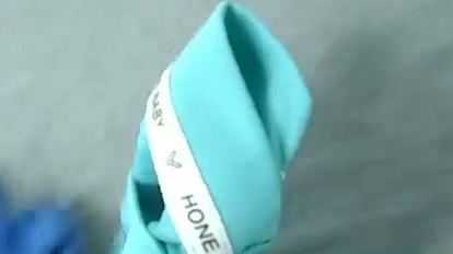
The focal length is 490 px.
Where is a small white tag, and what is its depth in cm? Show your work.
Location: (190, 206)
Opposite edges: (159, 187), (200, 173)
Size in the image = sqrt((200 - 159)^2 + (187 - 173)^2) = 43 px
Physical size ≈ 1.1 cm
Distance from the camera = focal length * physical size / size in the image = 490 * 1.1 / 43 = 12.5 cm
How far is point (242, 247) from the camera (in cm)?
11.9
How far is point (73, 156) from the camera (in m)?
0.366
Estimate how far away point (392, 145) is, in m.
0.294
